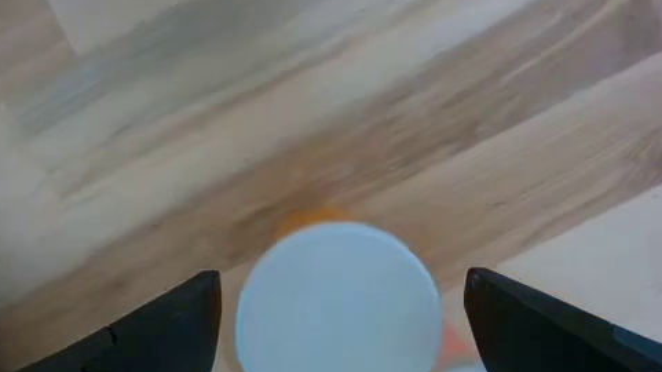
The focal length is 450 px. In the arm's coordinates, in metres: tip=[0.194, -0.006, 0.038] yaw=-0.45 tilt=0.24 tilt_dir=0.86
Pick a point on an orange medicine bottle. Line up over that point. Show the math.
Orange medicine bottle: pixel (337, 321)
Where the gripper would land: (344, 290)
Gap right in the image ≈ -0.004 m
Gap up in the image ≈ -0.002 m
Image right, in the arm's axes = (cos(yaw), sin(yaw)) = (cos(-0.45), sin(-0.45)) = (0.900, -0.435)
Image up, in the arm's axes = (-sin(yaw), cos(yaw)) = (0.435, 0.900)
Move = gap right × image right + gap up × image up = -0.004 × (0.900, -0.435) + (-0.002) × (0.435, 0.900) = (-0.004, 0.000) m
New position = tip + move = (0.194, -0.006) + (-0.004, 0.000) = (0.190, -0.006) m
Length of the move = √((-0.004)² + 0.000²) = 0.004 m
Lined up to begin with (within 0.02 m)? 0.004 < 0.02, so yes
